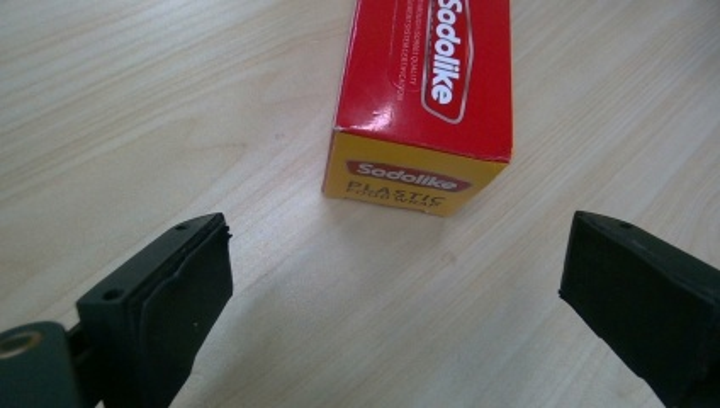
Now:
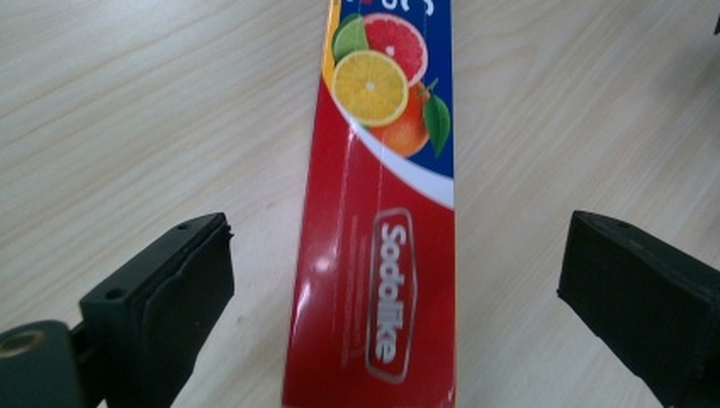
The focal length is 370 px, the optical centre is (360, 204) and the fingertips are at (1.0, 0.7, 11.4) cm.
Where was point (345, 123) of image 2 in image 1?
out of view
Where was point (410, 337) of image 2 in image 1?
[466, 89]
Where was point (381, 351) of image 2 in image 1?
[437, 94]
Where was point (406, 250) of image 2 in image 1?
[462, 19]
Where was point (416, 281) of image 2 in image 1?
[472, 45]
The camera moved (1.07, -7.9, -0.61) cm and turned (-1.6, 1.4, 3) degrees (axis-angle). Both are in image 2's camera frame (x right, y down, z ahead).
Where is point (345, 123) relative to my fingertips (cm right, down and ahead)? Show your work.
Same point in image 1: out of view, so can't triangulate
Depth by eye ≈ 13.2 cm
Right of the camera = (x - centre x) · depth / focal length = (345 - 360) · 13.2 / 370 = -0.5 cm
Down from the camera = (y - centre y) · depth / focal length = (123 - 204) · 13.2 / 370 = -2.9 cm
Offset = (right, down, depth) - fingertips = (-0.5, -2.9, 13.2) - (1.0, 0.7, 11.4) = (-1.5, -3.6, 1.8) cm
Between the fingers? no
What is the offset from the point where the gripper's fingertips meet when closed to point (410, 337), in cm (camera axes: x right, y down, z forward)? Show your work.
Same point in image 1: (466, 89)
Lens distortion: small
With the camera's turn undone = (466, 89) rotated by (1.6, -1.4, -3) degrees = (451, 73)
Disparity in y = 73 - 337 = -264 px
Pixels from centre = 73 - 204 = -131 px
Depth = (focal length · move down - pixels from centre · move ahead) / disparity = (370 · (-7.9) - (-131) · (-0.61)) / (-264) = (-2923 - 79.91) / (-264) = -3002.91 / (-264) = 11.4 cm
Right of the camera = (x - centre x) · depth / focal length = (410 - 360) · 11.4 / 370 = 1.5 cm
Down from the camera = (y - centre y) · depth / focal length = (337 - 204) · 11.4 / 370 = 4.1 cm
Offset = (right, down, depth) - fingertips = (1.5, 4.1, 11.4) - (1.0, 0.7, 11.4) = (0.5, 3.4, 0.0) cm
Between the fingers? no
